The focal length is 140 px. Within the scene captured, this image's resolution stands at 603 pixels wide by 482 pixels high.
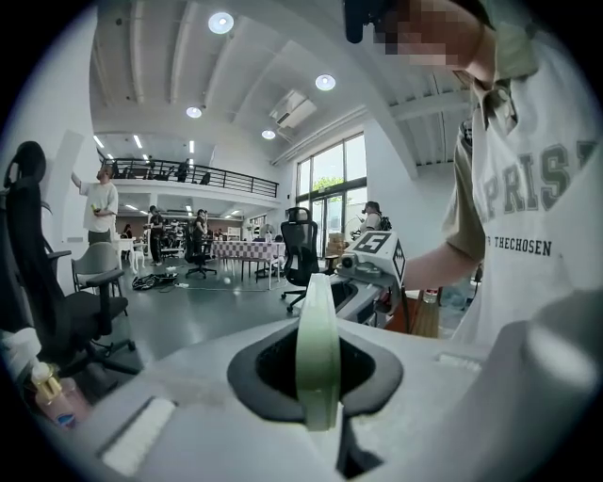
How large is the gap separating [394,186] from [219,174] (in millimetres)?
6142

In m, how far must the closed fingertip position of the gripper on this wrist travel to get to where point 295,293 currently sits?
1.768

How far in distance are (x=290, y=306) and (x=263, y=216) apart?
691.7 cm

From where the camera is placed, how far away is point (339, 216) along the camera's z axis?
4397mm

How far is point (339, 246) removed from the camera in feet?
11.921

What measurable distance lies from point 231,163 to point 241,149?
0.836m

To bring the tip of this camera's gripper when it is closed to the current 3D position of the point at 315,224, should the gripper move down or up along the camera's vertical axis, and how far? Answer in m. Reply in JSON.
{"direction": "up", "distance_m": 0.250}

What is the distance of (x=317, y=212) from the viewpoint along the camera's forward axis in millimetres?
5126

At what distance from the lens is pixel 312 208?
530.1 cm

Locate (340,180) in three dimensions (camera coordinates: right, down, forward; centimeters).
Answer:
(112.4, -209.4, 430.9)

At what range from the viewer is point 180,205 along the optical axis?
4.761 metres

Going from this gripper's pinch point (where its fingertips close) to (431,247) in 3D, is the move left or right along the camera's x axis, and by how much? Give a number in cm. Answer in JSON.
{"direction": "right", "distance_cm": 253.0}

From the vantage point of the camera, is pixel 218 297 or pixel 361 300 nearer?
pixel 361 300

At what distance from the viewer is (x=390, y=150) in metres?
2.817

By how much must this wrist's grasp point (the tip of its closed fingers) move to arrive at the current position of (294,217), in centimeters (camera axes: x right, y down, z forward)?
(-12.7, -33.0, 134.0)

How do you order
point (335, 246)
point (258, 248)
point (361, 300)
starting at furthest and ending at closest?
point (335, 246) → point (258, 248) → point (361, 300)

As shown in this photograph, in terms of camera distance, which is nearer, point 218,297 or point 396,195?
point 218,297

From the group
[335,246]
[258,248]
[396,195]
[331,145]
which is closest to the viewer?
[258,248]

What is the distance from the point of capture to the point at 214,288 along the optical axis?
191.7cm

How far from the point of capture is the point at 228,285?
2.094 m

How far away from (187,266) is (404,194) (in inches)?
215.06

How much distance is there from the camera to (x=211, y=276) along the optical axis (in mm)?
2475

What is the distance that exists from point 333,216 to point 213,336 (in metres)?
4.371

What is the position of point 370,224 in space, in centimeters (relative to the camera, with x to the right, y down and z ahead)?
(95.9, -29.8, 198.6)

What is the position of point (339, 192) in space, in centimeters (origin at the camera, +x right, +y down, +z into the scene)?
(107.7, -167.1, 432.3)

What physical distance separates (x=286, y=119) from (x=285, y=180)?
2811 mm

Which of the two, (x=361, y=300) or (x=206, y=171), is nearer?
(x=361, y=300)
